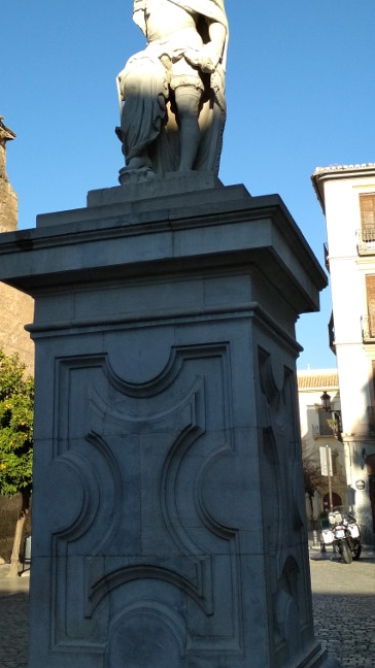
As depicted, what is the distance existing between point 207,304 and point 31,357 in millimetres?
25394

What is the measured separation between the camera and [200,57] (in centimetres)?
482

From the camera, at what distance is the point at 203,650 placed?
3.69m

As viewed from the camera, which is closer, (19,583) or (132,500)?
(132,500)

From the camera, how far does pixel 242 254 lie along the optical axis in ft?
12.8

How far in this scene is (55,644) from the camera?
12.9 ft

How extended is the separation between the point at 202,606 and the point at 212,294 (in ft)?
4.92

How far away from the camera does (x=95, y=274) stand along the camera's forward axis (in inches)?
164

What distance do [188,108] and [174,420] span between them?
2.02 meters

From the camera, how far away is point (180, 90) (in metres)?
4.84

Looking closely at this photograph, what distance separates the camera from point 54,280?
426 centimetres

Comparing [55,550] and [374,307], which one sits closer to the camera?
[55,550]

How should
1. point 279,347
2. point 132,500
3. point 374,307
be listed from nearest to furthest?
point 132,500
point 279,347
point 374,307

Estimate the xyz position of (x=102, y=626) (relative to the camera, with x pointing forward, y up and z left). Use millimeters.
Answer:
(3906, -1418, 414)

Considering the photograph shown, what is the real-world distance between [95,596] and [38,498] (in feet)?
1.85

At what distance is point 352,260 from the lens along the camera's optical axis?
32.1 meters

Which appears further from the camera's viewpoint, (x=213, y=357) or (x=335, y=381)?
(x=335, y=381)

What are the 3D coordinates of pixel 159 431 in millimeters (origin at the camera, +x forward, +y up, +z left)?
(3971, -485, 142)

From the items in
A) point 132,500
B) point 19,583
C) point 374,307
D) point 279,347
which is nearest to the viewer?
point 132,500

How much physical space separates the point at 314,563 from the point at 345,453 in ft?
33.4

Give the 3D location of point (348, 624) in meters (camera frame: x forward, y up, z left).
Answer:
(10.33, -3.70, -2.06)

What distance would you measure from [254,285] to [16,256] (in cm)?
131

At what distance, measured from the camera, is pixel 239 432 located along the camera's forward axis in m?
3.84
